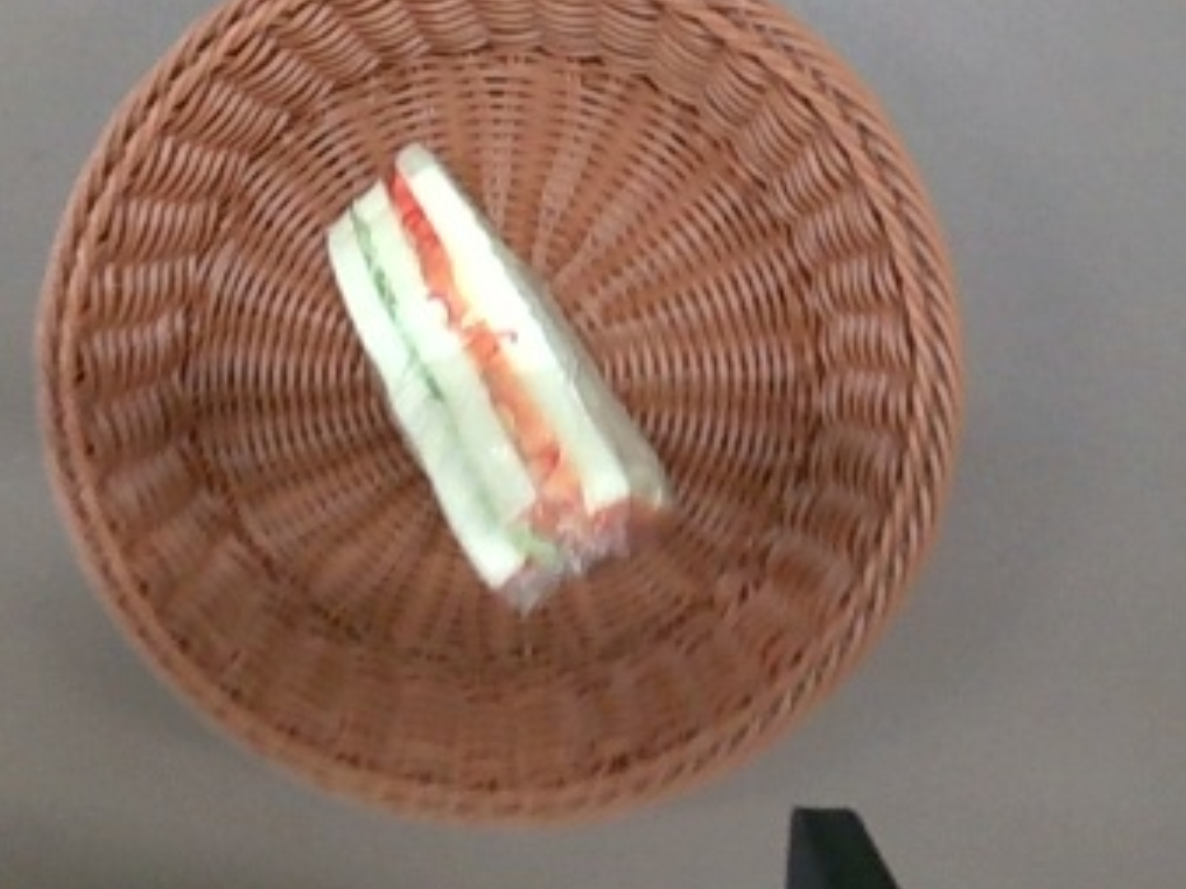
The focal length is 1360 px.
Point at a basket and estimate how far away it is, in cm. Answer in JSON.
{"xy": [159, 484], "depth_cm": 46.9}
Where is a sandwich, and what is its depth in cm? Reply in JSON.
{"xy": [491, 379], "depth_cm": 38.2}
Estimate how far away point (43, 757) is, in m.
0.517
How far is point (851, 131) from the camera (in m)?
0.405
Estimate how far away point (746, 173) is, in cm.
45.5
